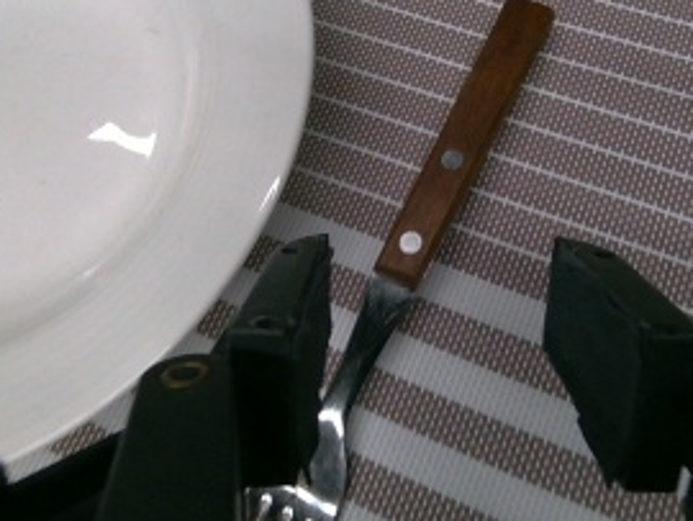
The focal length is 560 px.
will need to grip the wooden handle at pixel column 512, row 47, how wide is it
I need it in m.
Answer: 0.015 meters
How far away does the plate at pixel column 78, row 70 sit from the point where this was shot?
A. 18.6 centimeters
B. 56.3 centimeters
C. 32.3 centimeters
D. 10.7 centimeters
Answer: A. 18.6 centimeters
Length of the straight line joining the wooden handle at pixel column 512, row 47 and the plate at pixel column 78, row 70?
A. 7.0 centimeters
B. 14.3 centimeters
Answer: B. 14.3 centimeters
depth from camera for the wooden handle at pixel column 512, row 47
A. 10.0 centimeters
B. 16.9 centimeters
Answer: B. 16.9 centimeters
